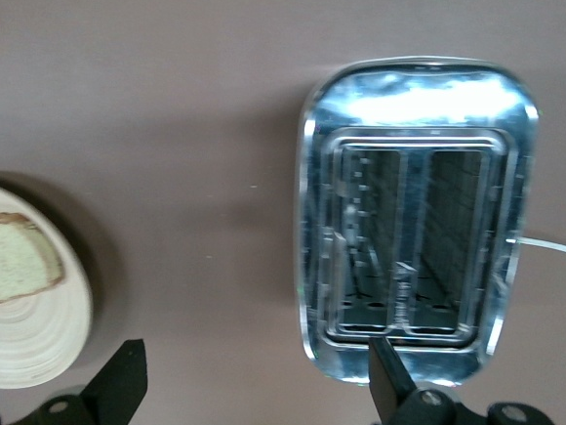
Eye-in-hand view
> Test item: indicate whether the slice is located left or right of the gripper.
left
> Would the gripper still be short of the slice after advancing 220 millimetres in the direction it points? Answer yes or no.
yes
